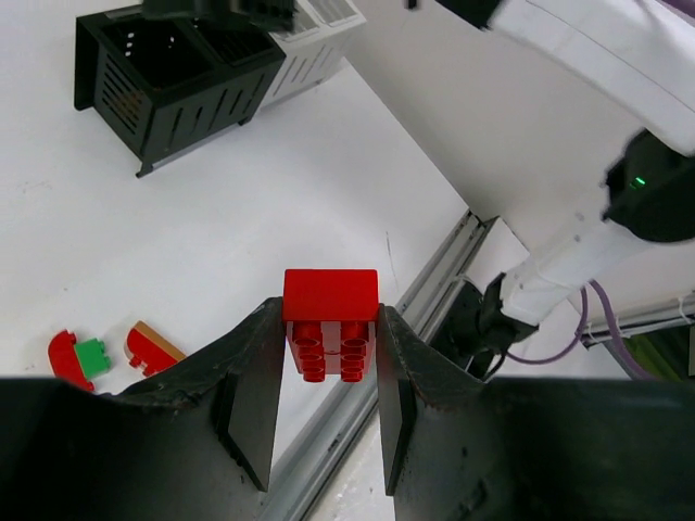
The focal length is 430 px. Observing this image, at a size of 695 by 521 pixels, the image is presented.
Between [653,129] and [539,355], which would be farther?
[539,355]

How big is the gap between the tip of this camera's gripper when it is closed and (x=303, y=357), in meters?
0.024

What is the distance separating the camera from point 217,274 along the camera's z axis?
50.4cm

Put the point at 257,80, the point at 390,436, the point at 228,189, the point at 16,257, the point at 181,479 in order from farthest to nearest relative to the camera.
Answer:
the point at 228,189
the point at 257,80
the point at 16,257
the point at 390,436
the point at 181,479

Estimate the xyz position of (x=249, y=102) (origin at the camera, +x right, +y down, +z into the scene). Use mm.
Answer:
(-126, -207, 542)

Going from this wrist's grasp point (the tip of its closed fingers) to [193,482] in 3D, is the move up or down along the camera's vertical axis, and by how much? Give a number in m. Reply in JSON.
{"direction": "down", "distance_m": 0.017}

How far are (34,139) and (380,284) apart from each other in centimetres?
45.4

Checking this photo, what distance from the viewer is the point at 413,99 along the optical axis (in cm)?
80.1

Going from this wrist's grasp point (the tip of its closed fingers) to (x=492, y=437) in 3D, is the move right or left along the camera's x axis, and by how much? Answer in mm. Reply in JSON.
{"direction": "right", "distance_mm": 20}

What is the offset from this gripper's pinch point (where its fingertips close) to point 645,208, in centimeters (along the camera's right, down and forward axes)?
(25.0, -6.2, 19.5)

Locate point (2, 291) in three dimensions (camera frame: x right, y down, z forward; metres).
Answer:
(-0.316, 0.025, 0.387)

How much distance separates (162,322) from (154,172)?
0.184 meters

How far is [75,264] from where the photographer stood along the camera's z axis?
426 millimetres

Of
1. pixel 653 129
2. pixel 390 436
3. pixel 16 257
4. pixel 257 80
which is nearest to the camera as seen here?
pixel 390 436

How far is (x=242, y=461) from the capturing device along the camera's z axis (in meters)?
0.088

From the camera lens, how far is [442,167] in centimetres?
83.9

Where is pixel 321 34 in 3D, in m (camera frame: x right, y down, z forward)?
(-0.033, -0.302, 0.555)

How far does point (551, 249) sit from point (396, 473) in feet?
1.440

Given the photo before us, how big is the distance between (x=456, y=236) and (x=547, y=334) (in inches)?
10.13

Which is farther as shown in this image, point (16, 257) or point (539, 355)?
point (539, 355)

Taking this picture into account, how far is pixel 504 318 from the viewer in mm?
550

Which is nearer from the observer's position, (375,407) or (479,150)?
(375,407)

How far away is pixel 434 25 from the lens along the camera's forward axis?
0.700m

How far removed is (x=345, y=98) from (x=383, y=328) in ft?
2.263

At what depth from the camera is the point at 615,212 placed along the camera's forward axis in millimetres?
371

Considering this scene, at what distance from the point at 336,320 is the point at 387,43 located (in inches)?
29.76

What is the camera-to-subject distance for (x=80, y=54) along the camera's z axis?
0.413 metres
